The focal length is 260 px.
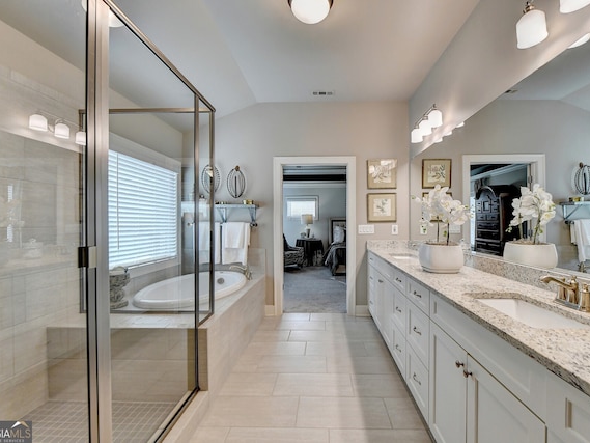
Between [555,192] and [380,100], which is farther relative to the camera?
[380,100]

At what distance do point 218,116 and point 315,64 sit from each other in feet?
4.74

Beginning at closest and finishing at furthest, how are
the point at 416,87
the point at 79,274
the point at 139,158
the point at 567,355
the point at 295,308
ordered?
the point at 567,355 < the point at 79,274 < the point at 139,158 < the point at 416,87 < the point at 295,308

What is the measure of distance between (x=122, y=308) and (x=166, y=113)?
5.05 ft

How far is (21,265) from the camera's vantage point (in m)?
1.42

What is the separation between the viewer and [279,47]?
7.60ft

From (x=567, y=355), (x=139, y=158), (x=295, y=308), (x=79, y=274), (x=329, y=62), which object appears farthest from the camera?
(x=295, y=308)

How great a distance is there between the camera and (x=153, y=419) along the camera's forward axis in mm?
1515

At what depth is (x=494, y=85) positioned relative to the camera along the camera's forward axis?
1730 millimetres

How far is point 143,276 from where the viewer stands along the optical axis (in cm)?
203

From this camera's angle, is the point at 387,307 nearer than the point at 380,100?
Yes

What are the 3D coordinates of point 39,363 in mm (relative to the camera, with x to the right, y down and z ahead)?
(-1441, 802, 1497)

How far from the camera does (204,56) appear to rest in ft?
7.78

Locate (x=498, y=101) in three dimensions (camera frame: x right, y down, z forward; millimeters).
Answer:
(1313, -777, 1681)

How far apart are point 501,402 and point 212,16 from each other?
272 cm

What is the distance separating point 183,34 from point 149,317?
216 cm

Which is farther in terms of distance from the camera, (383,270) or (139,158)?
(383,270)

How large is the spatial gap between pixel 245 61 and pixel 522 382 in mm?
2930

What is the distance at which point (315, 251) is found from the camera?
7.41m

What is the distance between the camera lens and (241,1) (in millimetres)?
1833

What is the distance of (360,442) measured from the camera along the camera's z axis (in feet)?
4.80

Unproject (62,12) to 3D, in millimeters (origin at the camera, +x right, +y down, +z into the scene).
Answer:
(-1169, -1050, 1333)

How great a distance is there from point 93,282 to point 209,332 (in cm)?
91
